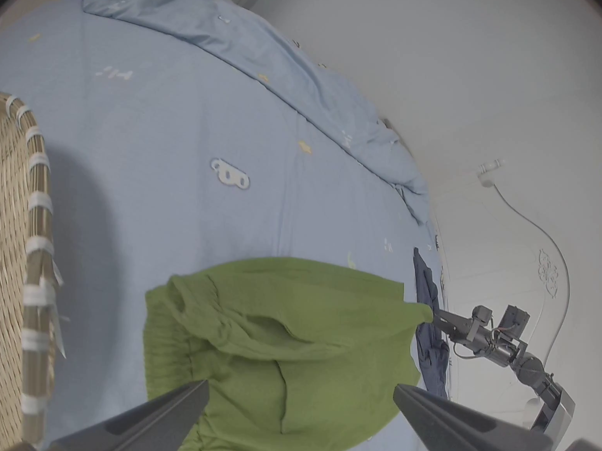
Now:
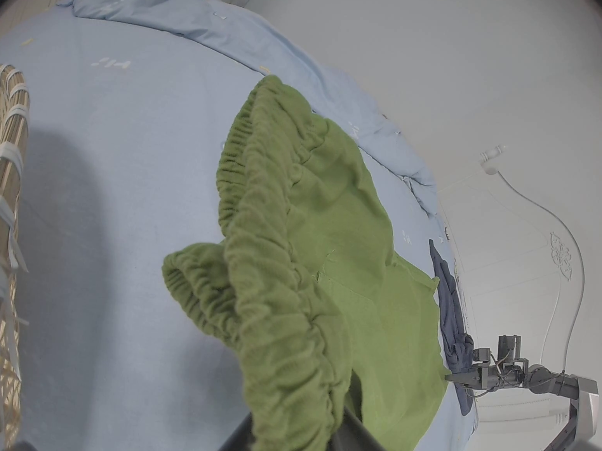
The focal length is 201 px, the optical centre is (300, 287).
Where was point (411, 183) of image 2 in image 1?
[403, 190]
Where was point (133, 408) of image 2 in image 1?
[133, 381]
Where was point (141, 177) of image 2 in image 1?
[142, 196]
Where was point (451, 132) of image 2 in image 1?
[452, 141]
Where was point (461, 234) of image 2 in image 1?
[451, 243]
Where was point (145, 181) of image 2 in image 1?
[146, 200]
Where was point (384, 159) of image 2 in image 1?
[376, 167]
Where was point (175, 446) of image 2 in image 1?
hidden
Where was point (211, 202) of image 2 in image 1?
[201, 218]
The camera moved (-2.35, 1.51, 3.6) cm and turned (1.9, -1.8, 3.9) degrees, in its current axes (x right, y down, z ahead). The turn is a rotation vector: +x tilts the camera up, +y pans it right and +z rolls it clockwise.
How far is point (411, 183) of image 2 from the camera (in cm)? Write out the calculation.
Same point in image 1: (403, 190)
Lens distortion: too large to triangulate
Estimated depth ~ 66.3 cm
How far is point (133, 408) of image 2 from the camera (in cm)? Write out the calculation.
Same point in image 1: (133, 381)
Lens distortion: too large to triangulate
Estimated depth ~ 8.3 cm
